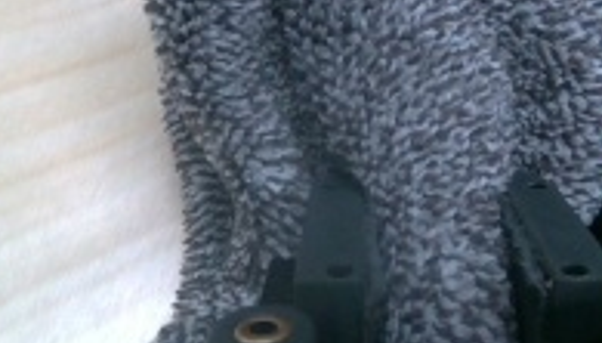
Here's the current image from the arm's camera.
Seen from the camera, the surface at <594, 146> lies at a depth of 0.089 meters.
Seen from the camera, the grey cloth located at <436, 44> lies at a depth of 0.084 meters.
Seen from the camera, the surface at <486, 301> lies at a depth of 0.075 meters.
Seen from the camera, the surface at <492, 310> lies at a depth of 0.075 meters.
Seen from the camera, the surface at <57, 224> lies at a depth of 0.121 meters.
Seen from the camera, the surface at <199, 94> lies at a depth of 0.090 meters.
